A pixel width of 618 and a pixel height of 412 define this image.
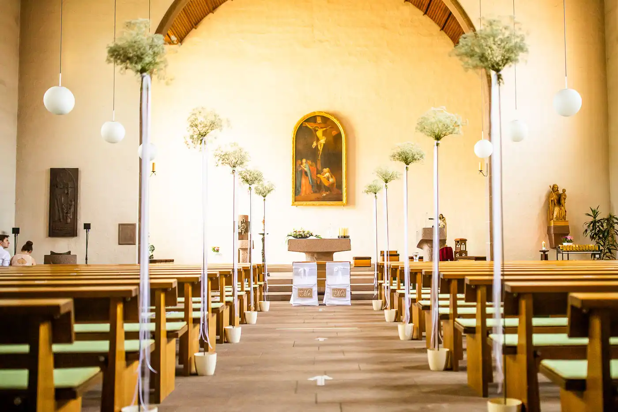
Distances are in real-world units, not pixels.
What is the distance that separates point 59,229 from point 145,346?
801cm

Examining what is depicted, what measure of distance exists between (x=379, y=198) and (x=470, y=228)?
7.18 feet

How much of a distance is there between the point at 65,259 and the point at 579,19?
1025 centimetres

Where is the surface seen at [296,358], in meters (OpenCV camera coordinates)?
(-0.10, 1.20, 4.31)

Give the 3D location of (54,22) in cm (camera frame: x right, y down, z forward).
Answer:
(-476, -343, 1024)

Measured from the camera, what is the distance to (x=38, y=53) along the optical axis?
1019 centimetres

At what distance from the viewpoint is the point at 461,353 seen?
3992 mm

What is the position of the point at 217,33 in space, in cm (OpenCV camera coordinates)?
(-219, -414, 1313)

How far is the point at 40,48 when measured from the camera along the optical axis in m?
10.2

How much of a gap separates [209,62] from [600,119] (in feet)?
27.9

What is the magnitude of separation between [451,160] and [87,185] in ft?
25.8

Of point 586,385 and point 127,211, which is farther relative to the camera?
point 127,211

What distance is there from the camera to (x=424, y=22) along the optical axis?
13.1m

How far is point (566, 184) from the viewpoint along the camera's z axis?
1023 centimetres

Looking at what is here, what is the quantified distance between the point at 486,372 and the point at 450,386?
1.03ft

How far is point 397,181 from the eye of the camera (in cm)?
1277

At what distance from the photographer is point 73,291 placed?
2.30m

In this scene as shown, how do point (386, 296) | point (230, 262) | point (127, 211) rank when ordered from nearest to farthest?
point (386, 296) → point (127, 211) → point (230, 262)

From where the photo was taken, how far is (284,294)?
376 inches

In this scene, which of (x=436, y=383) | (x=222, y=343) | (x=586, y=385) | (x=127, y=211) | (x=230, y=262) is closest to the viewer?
(x=586, y=385)

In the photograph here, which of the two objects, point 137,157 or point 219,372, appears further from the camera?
point 137,157

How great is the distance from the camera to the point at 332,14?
13125mm
